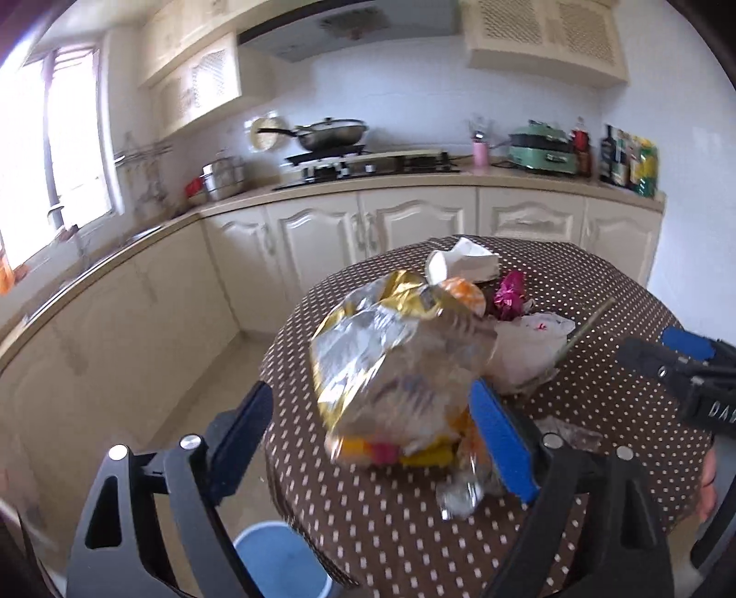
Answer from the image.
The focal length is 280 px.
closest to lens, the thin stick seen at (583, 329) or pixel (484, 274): thin stick seen at (583, 329)
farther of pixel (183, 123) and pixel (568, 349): pixel (183, 123)
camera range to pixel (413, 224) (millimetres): 953
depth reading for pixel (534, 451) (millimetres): 63
